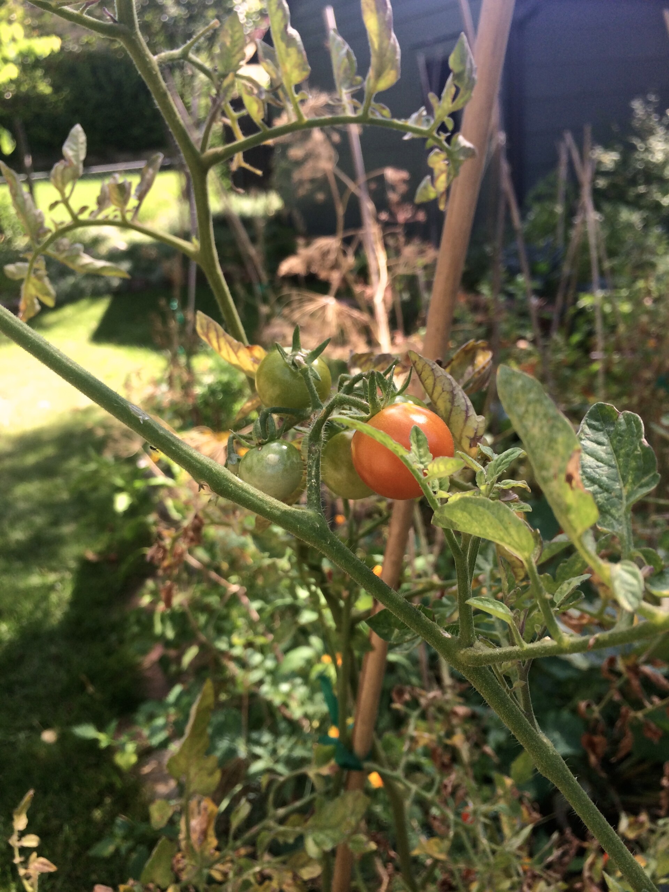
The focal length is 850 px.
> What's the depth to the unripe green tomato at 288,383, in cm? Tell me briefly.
29.4 cm, roughly.
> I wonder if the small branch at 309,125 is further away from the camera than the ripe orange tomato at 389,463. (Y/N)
Y
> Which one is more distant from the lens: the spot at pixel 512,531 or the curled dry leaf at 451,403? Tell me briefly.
That would be the curled dry leaf at 451,403.
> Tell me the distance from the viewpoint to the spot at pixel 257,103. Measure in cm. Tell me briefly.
Approximately 35.0 cm.
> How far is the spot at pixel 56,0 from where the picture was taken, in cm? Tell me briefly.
Around 29.7 cm.
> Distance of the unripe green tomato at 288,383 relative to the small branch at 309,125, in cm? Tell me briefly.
Close to 10.7 cm.
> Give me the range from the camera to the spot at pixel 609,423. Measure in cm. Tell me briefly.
23.6 cm.
